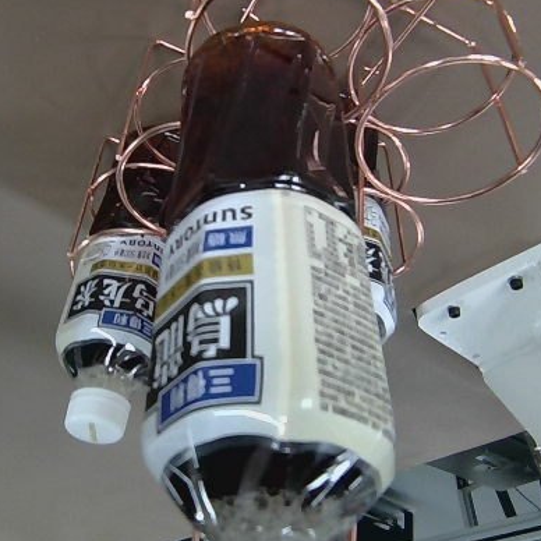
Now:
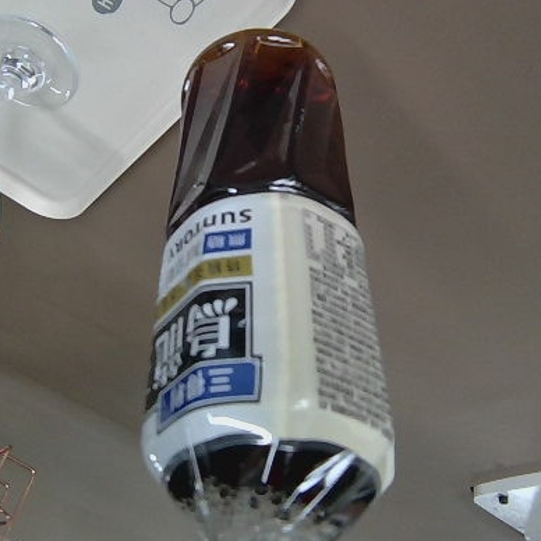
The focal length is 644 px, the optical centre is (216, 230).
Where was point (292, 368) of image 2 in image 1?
moved
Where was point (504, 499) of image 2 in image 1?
[455, 312]
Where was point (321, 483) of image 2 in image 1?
moved
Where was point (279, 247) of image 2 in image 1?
moved
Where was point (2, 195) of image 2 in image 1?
out of view
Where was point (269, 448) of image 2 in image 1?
moved
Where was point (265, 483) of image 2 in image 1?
moved
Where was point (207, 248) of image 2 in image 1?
moved
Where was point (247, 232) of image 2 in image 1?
moved
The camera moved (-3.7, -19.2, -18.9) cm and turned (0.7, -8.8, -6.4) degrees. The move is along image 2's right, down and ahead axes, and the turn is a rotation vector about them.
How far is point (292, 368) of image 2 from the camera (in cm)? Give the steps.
Match in image 1: it moved, so can't triangulate
Depth by eye ~ 15.0 cm
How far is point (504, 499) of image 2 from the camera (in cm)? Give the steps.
Match in image 1: (455, 312)
Lens distortion: small
With the camera's turn undone = (455, 312) rotated by (-0.7, 8.8, 6.4) degrees = (563, 360)
Parallax in y = 360 - 499 = -139 px
Pixels from centre = 360 - 230 = 130 px
Depth = (focal length * move down - pixels from centre * move ahead) / parallax = (644 * (-19.2) - 130 * (-18.9)) / (-139) = (-12364.8 - (-2457)) / (-139) = -9907.8 / (-139) = 71.3 cm
